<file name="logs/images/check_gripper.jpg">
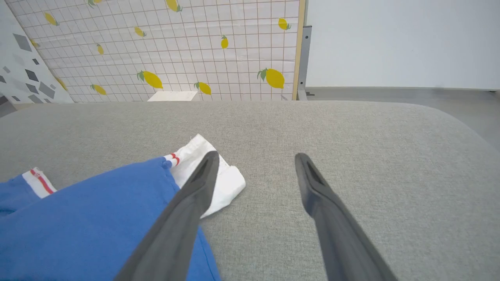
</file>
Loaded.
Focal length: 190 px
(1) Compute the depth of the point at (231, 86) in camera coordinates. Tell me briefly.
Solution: The depth is 91.1 centimetres.
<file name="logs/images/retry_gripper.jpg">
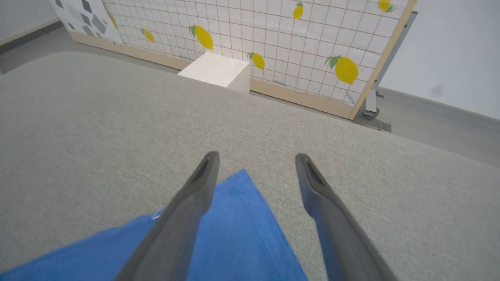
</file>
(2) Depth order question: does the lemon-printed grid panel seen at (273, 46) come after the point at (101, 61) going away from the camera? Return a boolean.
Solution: True
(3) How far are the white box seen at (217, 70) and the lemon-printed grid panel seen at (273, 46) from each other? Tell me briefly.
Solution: approx 23.7 centimetres
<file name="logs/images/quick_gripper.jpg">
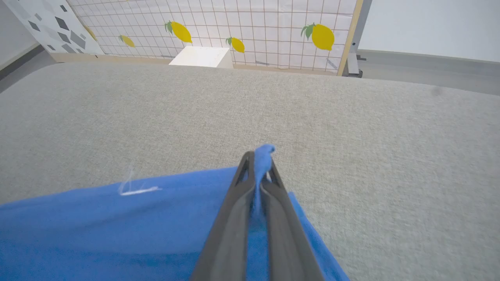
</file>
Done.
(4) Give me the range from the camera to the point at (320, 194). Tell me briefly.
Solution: I'd estimate 17.7 centimetres.
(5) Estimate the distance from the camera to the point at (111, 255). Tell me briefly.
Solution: Close to 13.3 centimetres.
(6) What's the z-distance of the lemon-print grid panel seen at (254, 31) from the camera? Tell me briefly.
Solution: I'd estimate 74.5 centimetres.
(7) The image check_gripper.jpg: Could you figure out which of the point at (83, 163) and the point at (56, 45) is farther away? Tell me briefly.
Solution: The farther one is the point at (56, 45).
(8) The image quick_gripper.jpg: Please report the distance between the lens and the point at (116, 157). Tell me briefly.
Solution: 22.5 centimetres from the camera.
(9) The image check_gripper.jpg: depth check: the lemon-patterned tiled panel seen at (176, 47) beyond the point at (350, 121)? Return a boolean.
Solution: True
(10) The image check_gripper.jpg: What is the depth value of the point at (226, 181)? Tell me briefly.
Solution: It's roughly 21.3 centimetres from the lens.
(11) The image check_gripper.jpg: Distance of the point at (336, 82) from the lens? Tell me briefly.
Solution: I'd say 102.2 centimetres.
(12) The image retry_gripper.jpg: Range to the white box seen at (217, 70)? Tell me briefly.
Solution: Maybe 77.7 centimetres.
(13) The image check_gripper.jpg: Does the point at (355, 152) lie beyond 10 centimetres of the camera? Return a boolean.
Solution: True
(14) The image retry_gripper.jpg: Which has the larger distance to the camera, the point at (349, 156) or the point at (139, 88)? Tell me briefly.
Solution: The farther one is the point at (139, 88).
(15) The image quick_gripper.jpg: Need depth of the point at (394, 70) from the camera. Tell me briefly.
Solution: 86.1 centimetres or so.
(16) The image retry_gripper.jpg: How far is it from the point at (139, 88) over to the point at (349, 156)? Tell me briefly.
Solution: Just about 34.3 centimetres.
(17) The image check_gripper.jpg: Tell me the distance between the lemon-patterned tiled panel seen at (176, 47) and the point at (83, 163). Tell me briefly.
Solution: Around 70.1 centimetres, point to point.
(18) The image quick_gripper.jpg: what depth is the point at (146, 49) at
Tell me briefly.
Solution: Looks like 97.1 centimetres.
